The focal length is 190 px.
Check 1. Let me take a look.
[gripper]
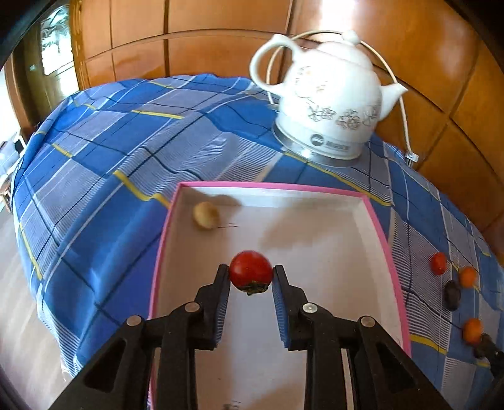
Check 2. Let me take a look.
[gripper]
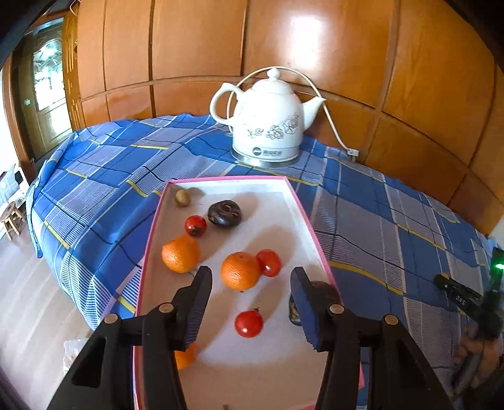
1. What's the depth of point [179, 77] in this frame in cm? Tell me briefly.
Depth: 49.7 cm.
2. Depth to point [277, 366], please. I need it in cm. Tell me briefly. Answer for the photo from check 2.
About 13.8 cm.
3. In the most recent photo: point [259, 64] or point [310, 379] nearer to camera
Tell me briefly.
Point [310, 379].
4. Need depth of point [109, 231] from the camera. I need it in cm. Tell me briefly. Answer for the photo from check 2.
23.0 cm from the camera.
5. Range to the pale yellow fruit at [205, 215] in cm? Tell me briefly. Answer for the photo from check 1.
I'd say 15.4 cm.
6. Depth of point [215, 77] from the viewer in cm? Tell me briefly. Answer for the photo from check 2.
Roughly 47.0 cm.
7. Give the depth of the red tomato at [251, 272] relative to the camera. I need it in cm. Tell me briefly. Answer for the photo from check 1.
Looks like 10.6 cm.
